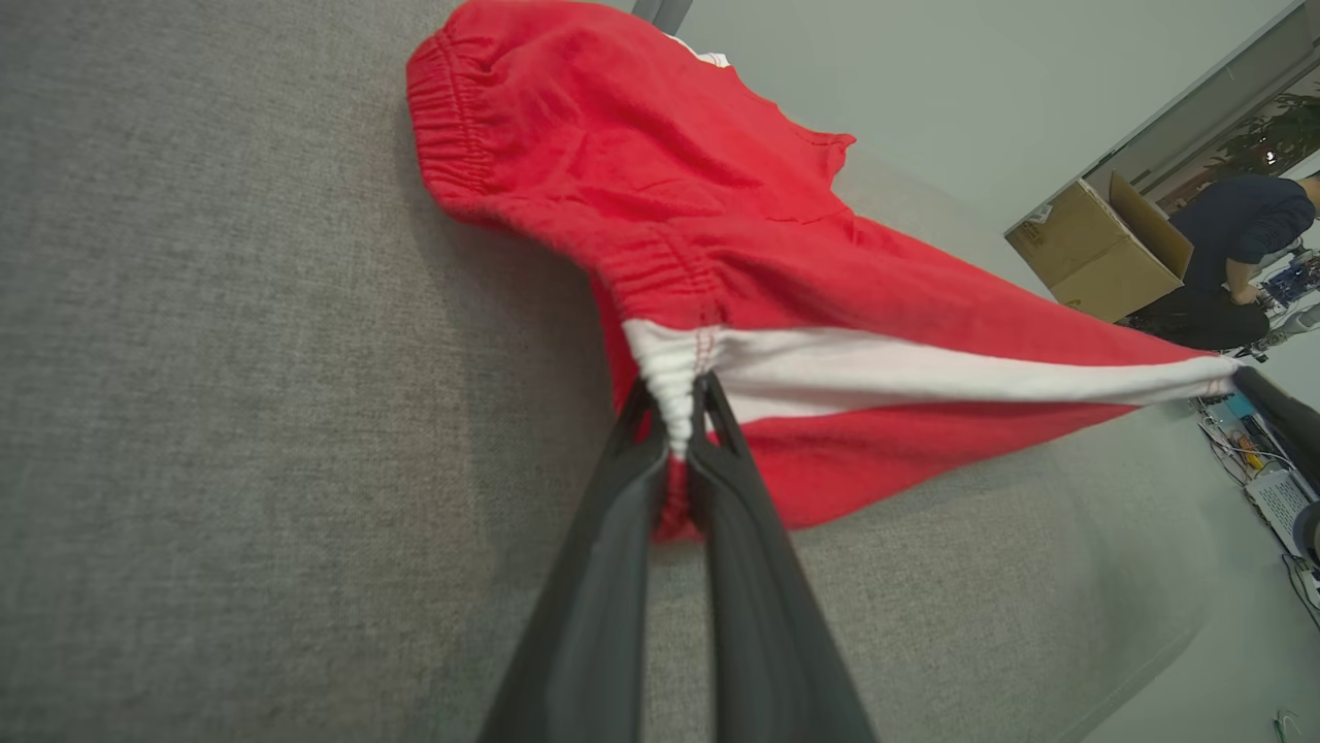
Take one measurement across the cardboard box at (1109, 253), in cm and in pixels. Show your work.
Real size ≈ 27.1 cm
Opposite edges: (1060, 196), (1150, 302)
Apparent size = √((1150 - 1060)² + (302 - 196)²) = 139 px
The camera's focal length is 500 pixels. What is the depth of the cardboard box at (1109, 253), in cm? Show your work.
Distance from the camera = focal length · real size / apparent size = 500 · 27.1 / 139 = 97.5 cm
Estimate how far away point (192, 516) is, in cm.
8.9
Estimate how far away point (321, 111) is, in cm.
14.7
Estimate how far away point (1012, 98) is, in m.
0.790
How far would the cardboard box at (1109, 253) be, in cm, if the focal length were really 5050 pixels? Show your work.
Distance from the camera = focal length · real size / apparent size = 5050 · 27.1 / 139 = 984.6 cm
